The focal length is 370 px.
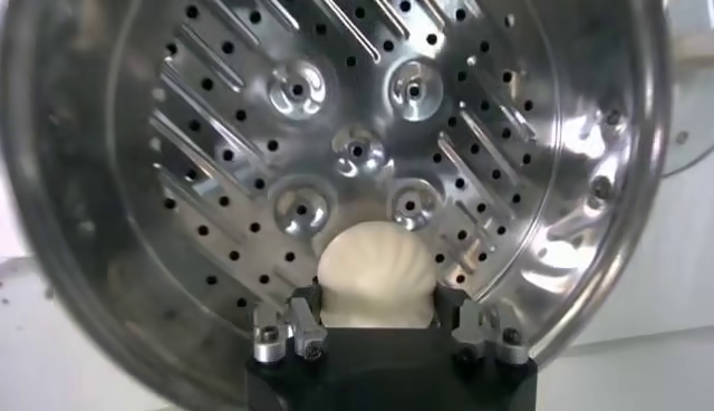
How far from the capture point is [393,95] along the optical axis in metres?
0.219

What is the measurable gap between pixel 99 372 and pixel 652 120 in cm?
50.9

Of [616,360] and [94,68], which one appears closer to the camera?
[94,68]

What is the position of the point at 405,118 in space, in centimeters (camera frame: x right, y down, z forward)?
(2.7, -5.4, 22.4)

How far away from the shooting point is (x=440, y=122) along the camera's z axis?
0.228 m

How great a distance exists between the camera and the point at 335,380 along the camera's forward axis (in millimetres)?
133

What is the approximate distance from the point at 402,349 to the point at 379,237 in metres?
0.089

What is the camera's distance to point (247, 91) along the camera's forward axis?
0.205 meters

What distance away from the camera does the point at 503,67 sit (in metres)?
0.228

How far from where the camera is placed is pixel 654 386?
42.2cm

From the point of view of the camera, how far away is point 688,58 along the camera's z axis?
1.212 feet

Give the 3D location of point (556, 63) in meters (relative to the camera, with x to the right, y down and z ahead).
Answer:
(0.124, -0.091, 0.230)

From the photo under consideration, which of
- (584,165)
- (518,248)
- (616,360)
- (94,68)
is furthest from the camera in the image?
(616,360)

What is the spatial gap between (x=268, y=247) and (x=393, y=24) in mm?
153

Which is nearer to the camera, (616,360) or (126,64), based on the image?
(126,64)

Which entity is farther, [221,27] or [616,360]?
[616,360]

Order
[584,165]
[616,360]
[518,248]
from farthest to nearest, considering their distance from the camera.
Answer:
[616,360]
[518,248]
[584,165]

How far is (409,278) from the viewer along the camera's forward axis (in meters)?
0.223

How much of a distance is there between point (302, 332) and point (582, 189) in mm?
188

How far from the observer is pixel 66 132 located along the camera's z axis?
0.162 m

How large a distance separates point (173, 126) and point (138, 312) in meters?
0.100

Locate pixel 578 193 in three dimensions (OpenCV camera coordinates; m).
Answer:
(0.137, -0.008, 0.228)

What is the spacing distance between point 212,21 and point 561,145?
0.226m
